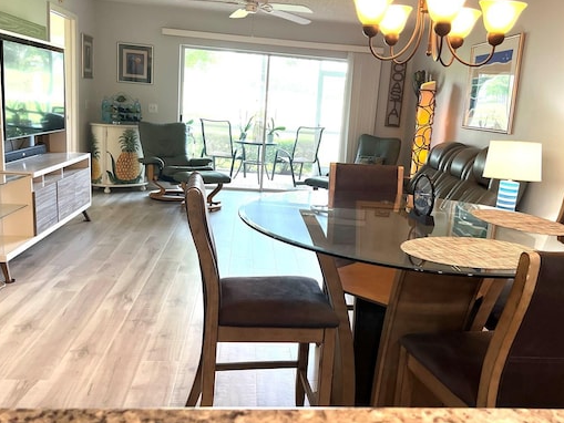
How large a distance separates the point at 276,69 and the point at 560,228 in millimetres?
5314

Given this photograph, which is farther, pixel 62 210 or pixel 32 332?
pixel 62 210

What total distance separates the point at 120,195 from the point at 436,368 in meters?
5.42

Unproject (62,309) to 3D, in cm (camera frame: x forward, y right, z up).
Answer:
(308, -123, -55)

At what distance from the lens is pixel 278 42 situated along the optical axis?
270 inches

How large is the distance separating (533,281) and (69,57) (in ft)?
19.3

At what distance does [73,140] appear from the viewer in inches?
244

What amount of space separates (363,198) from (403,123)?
461 centimetres

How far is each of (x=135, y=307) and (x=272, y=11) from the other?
292 centimetres

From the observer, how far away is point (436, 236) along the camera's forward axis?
78.9 inches

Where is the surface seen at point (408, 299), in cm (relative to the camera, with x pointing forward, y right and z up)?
(186, 44, -31)

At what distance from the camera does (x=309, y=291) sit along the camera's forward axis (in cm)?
201

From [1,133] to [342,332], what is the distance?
2.88 meters

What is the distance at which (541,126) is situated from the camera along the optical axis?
3903mm

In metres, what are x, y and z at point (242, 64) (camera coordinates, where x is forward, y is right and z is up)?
(7.07, -0.52, 1.94)

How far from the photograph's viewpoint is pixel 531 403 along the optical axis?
4.54 feet

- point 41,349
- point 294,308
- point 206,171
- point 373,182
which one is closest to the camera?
point 294,308

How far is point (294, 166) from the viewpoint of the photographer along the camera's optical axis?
7.49 meters

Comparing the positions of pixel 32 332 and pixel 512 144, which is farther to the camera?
pixel 512 144

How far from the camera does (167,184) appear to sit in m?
6.59

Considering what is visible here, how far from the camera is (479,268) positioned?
1.59 metres

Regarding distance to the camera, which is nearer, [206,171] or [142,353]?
[142,353]

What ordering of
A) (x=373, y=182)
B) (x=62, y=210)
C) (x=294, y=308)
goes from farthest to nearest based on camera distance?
(x=62, y=210)
(x=373, y=182)
(x=294, y=308)
